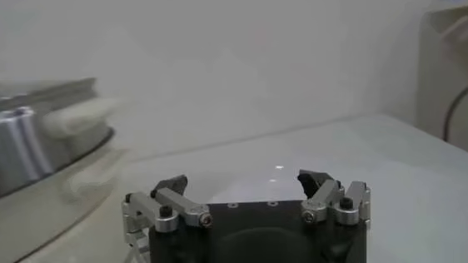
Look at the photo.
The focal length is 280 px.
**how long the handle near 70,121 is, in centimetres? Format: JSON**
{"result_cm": 7.6}

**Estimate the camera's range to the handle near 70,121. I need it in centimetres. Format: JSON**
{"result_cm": 24.1}

